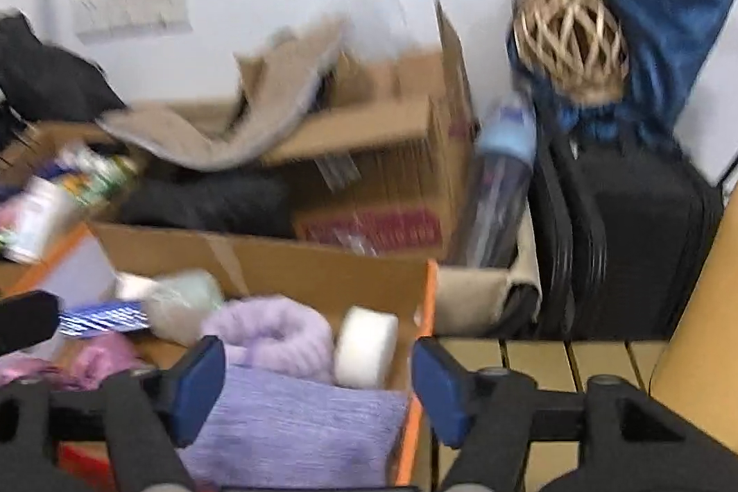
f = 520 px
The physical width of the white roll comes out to 4.1cm.
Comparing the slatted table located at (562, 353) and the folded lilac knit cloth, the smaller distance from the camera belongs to the folded lilac knit cloth.
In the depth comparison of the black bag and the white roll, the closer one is the white roll.
